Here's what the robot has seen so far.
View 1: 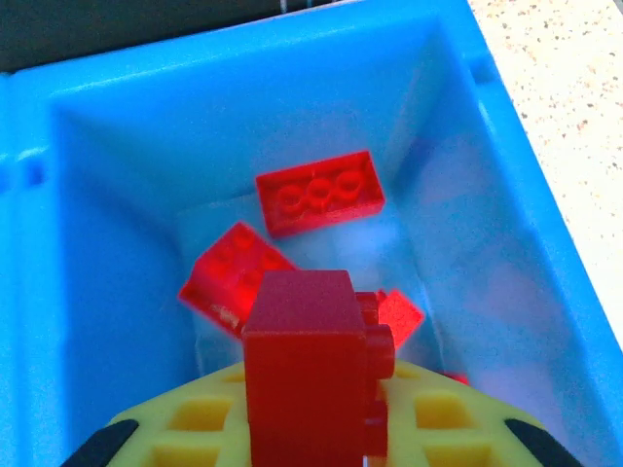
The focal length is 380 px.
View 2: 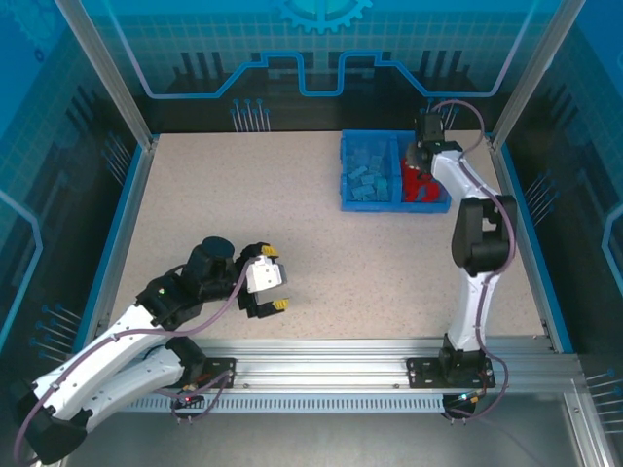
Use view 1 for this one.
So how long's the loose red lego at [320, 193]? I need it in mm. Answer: 63 mm
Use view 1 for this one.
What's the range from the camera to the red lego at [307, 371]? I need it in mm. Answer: 55 mm
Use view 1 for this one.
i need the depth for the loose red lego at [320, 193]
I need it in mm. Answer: 204 mm
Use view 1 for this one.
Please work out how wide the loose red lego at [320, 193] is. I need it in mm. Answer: 35 mm
